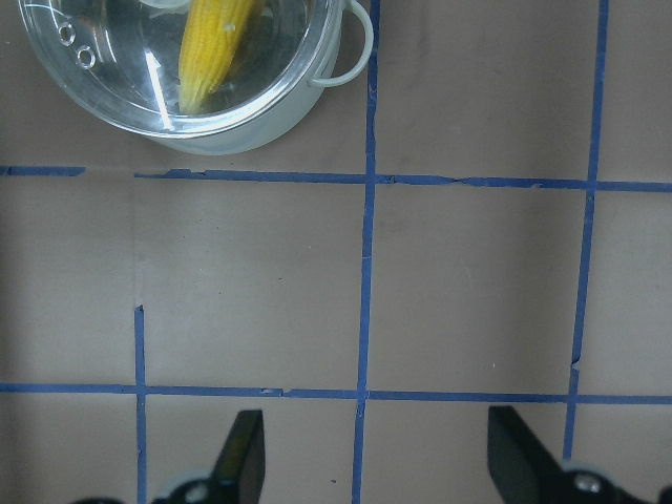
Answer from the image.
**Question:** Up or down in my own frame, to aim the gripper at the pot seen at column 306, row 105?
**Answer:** up

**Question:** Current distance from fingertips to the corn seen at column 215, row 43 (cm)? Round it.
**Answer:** 36 cm

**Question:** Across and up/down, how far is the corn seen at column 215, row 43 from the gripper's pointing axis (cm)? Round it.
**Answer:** left: 12 cm / up: 21 cm

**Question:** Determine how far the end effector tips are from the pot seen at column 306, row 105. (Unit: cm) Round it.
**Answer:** 34 cm

